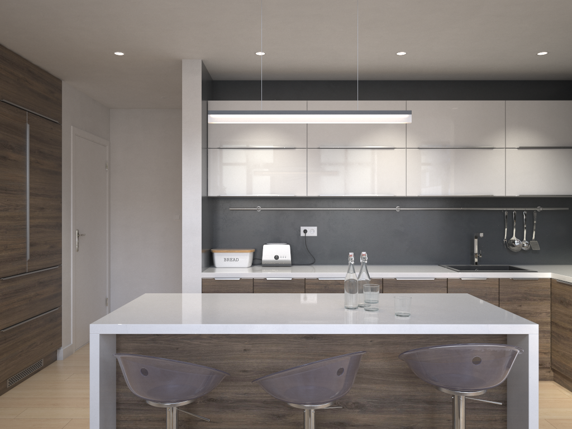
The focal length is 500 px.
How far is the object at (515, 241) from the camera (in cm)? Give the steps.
Endpoints: (514, 210), (514, 251)
True span ≈ 36.4 cm
Apparent span = 251 - 210 = 41 px
Depth = focal length * true span / apparent span = 500 * 36.4 / 41 = 443.9 cm
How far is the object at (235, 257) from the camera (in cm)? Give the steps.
Endpoints: (213, 258), (252, 258)
True span ≈ 34.6 cm
Apparent span = 252 - 213 = 39 px
Depth = focal length * true span / apparent span = 500 * 34.6 / 39 = 443.6 cm
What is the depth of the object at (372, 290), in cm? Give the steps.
Endpoints: (344, 297), (410, 297)
True span ≈ 30.4 cm
Apparent span = 410 - 344 = 66 px
Depth = focal length * true span / apparent span = 500 * 30.4 / 66 = 230.3 cm
